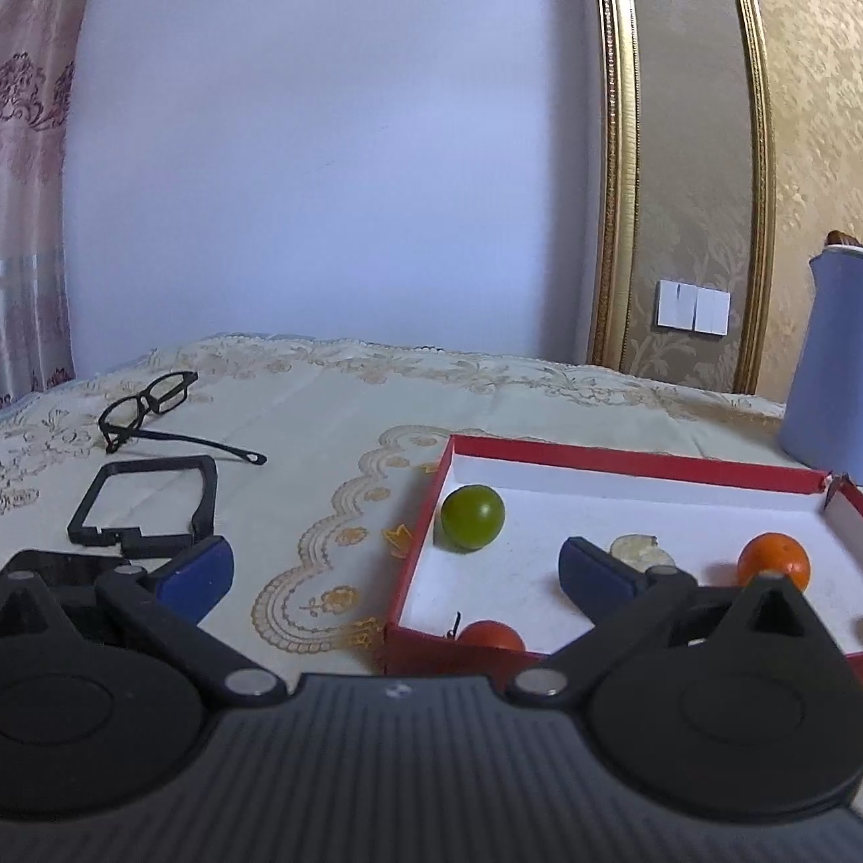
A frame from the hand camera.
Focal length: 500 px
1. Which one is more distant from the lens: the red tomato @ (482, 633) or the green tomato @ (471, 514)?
The green tomato.
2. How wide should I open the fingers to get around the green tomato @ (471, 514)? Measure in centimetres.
Approximately 3.5 centimetres.
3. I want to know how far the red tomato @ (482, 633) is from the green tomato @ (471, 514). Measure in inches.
Approximately 3.6 inches.
